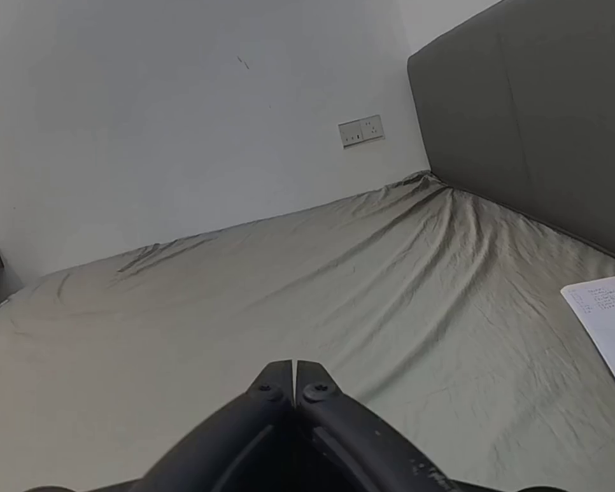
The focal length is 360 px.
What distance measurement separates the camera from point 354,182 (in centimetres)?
147.8

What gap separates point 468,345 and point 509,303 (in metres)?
0.117

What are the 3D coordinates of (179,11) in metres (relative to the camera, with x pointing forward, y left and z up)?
(1.226, 0.535, 0.966)

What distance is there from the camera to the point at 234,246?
1219mm

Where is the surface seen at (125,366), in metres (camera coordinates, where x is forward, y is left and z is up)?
(0.627, 0.350, -0.243)

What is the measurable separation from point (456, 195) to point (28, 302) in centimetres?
168.0

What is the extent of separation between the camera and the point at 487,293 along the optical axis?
0.559 meters

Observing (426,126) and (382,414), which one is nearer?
(382,414)

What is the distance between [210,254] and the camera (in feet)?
3.964

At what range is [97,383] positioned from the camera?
0.584 m

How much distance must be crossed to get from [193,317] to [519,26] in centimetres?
91.6

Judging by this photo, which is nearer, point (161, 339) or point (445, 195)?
point (161, 339)

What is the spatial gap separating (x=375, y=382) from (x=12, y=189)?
1930 millimetres

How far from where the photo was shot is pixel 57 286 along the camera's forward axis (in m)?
1.315

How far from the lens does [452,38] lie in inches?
32.47

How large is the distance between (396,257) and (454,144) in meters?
0.516

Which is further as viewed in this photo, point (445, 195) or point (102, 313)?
point (445, 195)

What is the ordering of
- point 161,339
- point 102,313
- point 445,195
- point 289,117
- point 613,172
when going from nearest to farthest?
point 613,172, point 161,339, point 102,313, point 445,195, point 289,117

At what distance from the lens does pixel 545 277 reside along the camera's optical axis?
0.538 meters

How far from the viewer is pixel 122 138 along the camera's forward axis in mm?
1386

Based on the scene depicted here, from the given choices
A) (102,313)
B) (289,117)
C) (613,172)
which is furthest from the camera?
(289,117)

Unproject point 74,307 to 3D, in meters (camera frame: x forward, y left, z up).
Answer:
(1.014, 0.755, -0.216)

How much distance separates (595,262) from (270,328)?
60.6 cm
